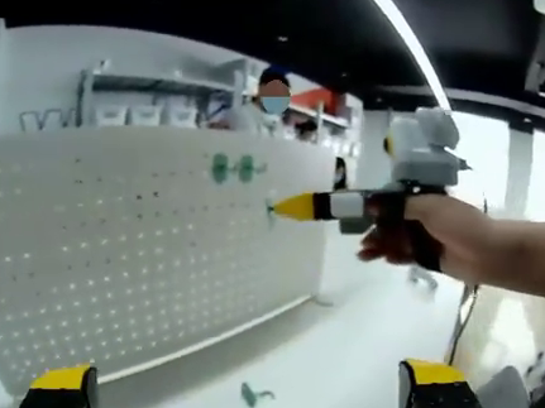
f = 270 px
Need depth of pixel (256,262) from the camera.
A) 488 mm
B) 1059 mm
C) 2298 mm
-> A
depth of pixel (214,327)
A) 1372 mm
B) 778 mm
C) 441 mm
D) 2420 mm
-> C
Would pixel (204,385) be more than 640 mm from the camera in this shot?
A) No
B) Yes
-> A
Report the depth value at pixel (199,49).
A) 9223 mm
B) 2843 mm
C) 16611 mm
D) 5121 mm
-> B
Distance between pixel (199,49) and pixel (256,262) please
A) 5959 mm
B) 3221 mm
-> B
